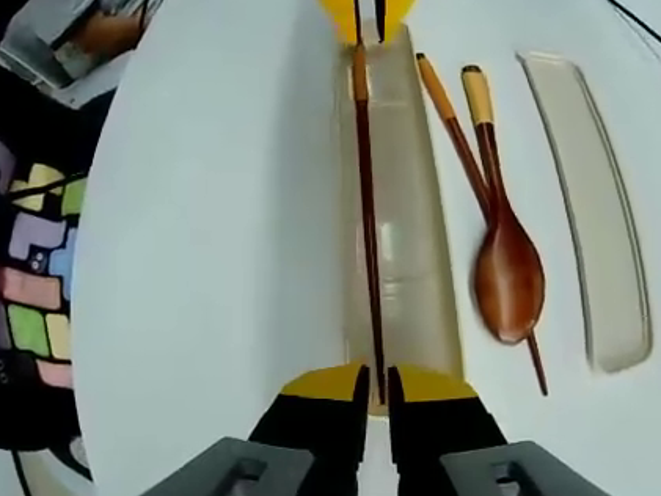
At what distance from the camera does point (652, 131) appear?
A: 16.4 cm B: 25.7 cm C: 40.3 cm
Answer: A
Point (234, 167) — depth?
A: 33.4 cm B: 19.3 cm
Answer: B
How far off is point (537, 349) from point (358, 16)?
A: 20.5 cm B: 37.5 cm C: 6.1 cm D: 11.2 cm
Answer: A
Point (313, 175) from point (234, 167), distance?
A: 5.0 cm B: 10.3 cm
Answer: A
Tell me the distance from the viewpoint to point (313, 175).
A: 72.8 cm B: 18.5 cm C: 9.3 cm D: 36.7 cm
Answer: B
